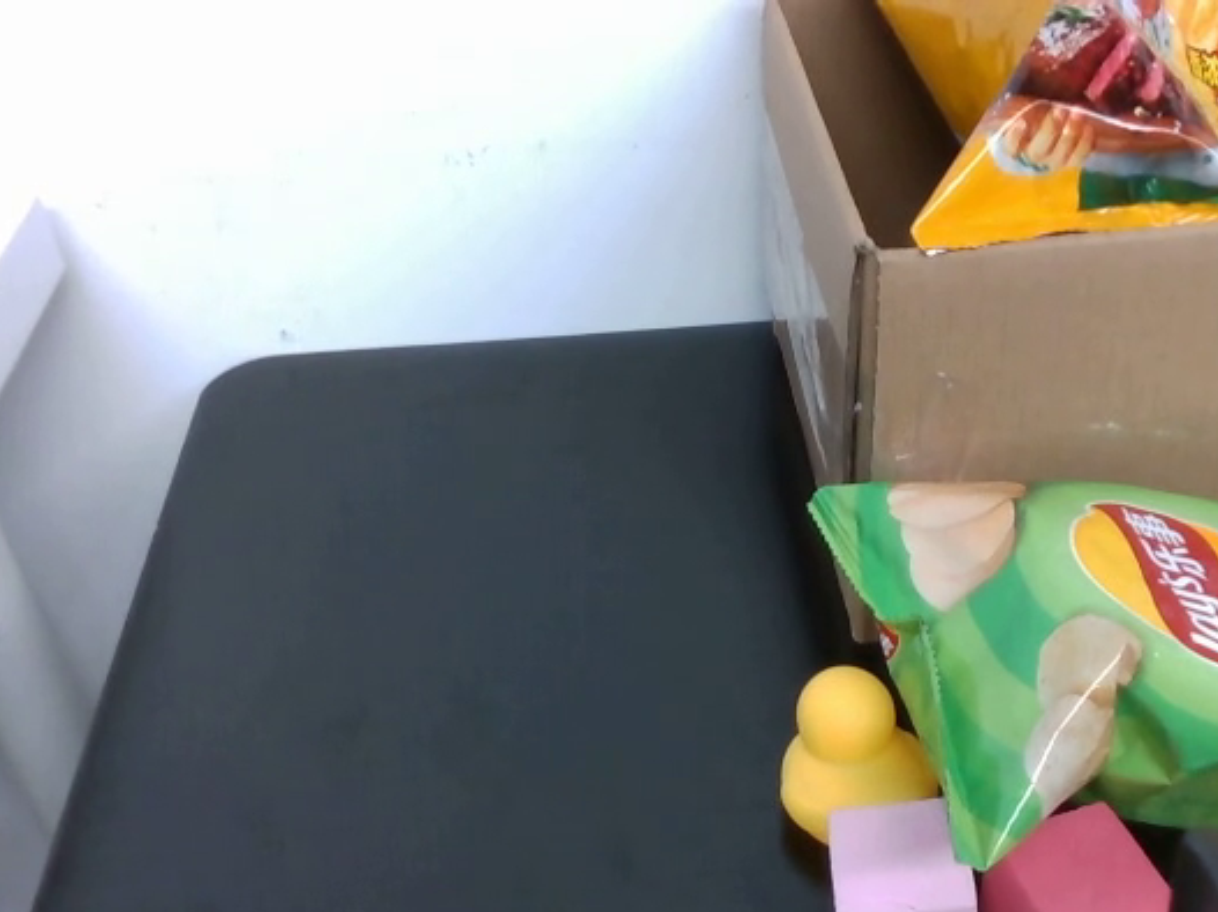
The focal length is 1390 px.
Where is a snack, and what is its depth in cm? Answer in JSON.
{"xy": [1189, 660], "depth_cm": 35.6}
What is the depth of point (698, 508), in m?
0.545
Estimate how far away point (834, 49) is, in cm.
55.0
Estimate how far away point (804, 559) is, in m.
0.519
